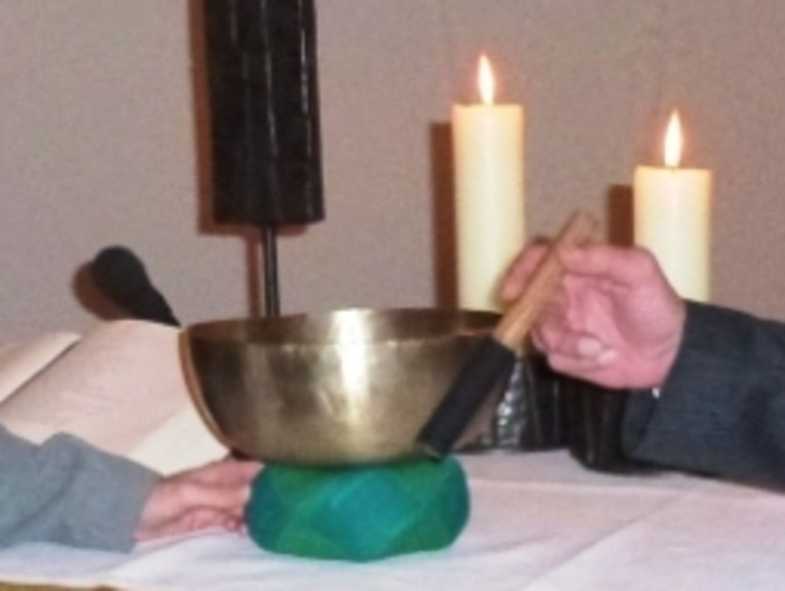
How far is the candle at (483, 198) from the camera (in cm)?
56.5
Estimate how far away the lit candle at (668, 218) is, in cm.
52.5
